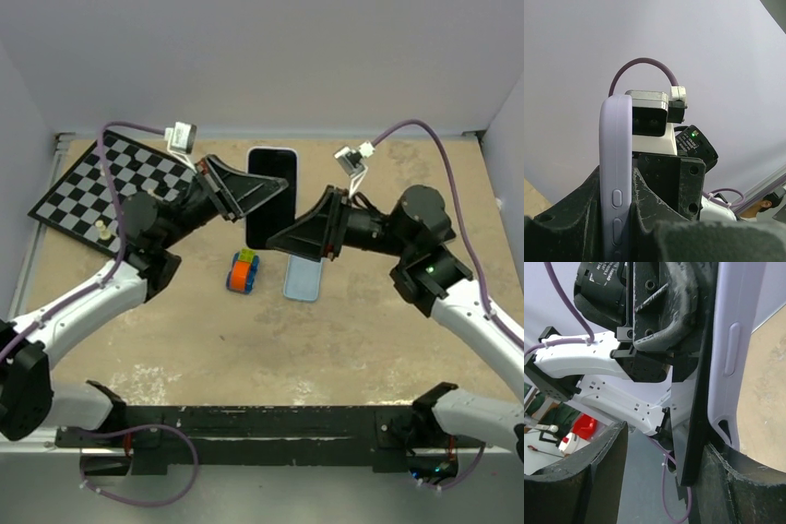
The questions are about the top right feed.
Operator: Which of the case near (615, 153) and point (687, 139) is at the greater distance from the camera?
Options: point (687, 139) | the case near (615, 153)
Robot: point (687, 139)
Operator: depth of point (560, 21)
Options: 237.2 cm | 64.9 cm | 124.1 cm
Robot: 64.9 cm
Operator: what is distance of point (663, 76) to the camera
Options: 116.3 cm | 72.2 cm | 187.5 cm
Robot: 72.2 cm
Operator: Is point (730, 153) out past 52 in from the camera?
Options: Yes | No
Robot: No
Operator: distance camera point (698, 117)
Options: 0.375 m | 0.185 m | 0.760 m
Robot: 0.760 m
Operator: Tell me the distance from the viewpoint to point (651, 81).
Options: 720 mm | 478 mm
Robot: 720 mm
